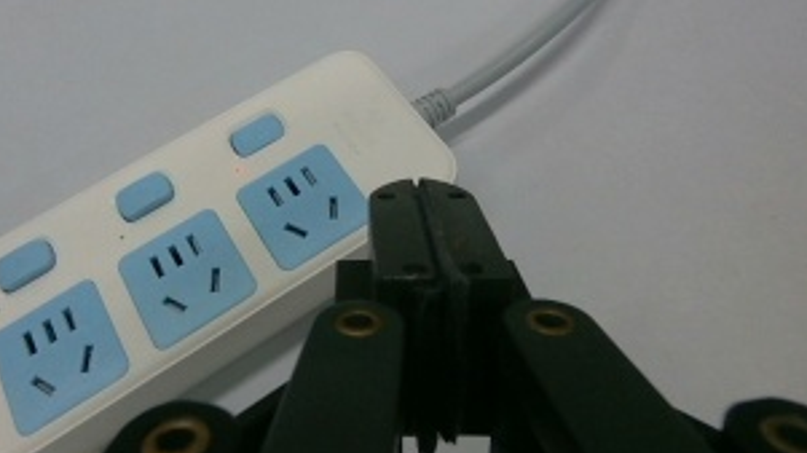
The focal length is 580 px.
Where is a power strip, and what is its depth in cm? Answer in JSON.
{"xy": [95, 312], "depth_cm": 17.4}
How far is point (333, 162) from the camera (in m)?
0.193
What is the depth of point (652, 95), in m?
0.236
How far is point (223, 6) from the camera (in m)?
0.273
